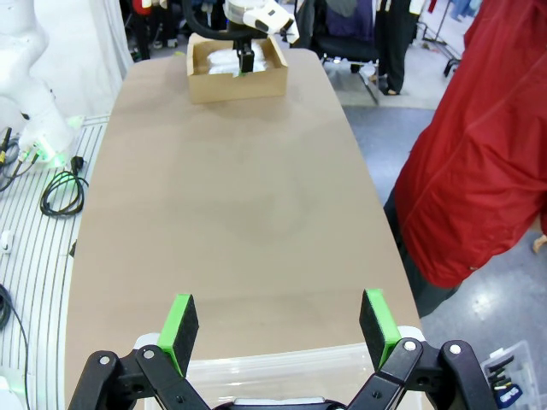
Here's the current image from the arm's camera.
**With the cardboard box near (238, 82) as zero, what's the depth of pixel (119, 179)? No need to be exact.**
-114 mm

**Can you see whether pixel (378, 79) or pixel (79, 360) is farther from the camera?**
pixel (378, 79)

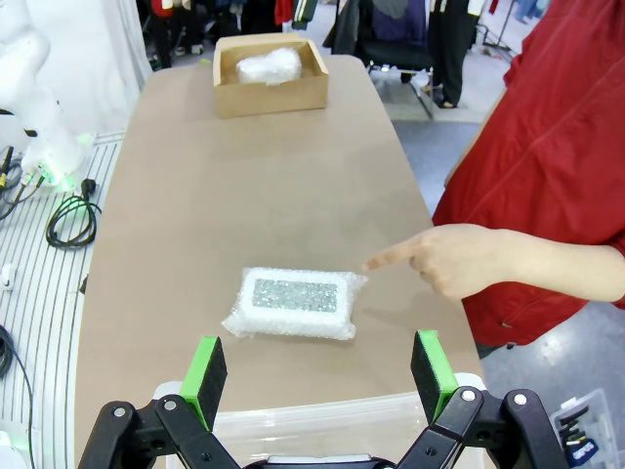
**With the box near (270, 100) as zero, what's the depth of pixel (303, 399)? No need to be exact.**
-288 mm

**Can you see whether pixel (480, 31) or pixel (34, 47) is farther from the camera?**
pixel (480, 31)

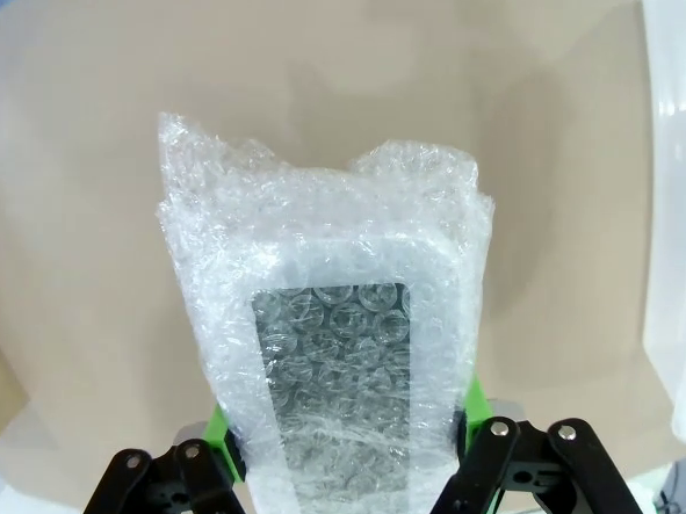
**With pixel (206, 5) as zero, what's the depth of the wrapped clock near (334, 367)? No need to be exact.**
-106 mm

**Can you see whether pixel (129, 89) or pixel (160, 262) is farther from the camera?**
pixel (160, 262)

